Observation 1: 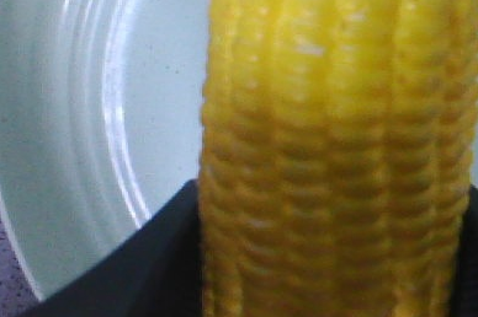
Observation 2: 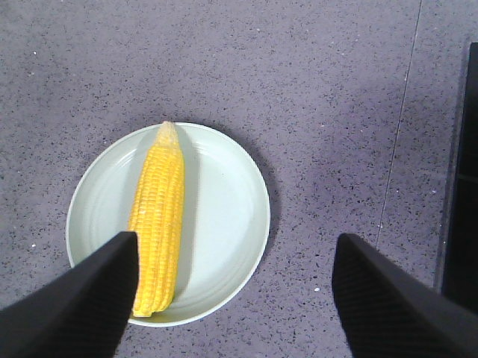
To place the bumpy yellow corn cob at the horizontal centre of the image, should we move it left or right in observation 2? right
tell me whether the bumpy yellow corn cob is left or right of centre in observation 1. right
